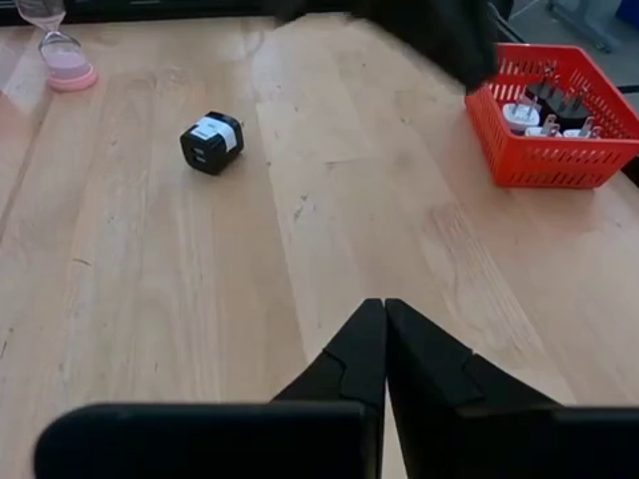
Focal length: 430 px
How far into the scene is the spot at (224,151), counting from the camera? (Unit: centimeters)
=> 33.9 cm
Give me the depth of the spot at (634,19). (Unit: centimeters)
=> 254.8 cm
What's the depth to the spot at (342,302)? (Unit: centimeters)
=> 27.0 cm
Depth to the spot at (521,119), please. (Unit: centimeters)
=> 34.2 cm
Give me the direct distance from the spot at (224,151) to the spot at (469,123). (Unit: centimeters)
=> 23.1 cm
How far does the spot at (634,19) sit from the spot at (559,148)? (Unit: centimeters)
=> 314.0 cm
